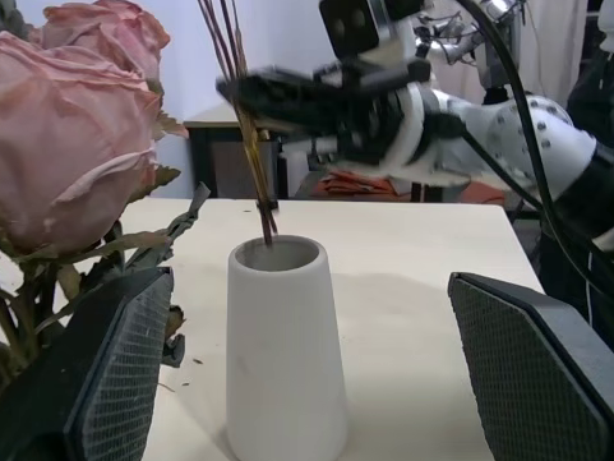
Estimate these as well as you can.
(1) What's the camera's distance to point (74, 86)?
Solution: ~4.0 inches
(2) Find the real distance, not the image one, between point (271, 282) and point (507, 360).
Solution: ~8.1 inches
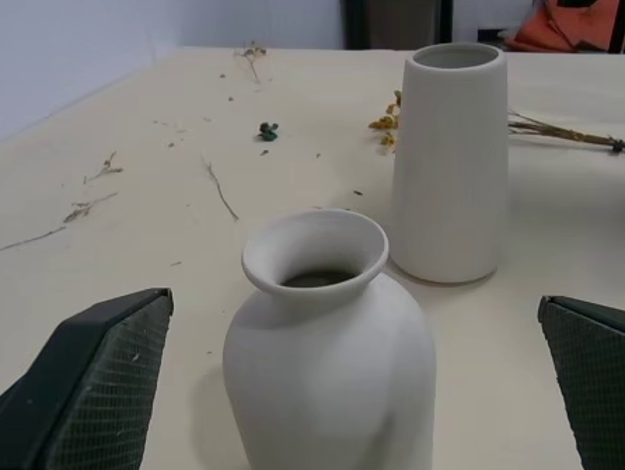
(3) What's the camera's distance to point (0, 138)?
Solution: ~25.1 inches
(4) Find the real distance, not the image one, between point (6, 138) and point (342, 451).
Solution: ~24.5 inches
